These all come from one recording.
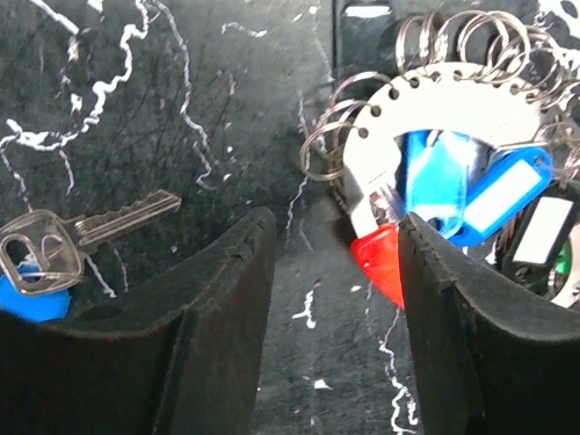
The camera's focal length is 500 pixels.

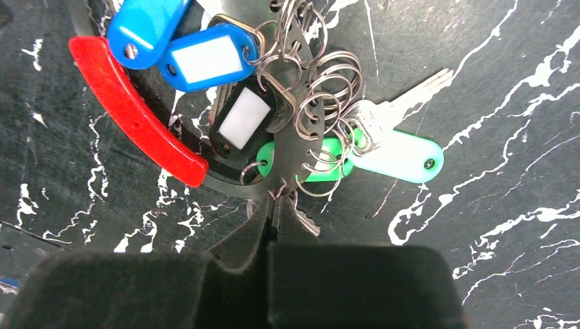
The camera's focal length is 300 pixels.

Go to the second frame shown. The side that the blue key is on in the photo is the left.
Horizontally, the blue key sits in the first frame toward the right.
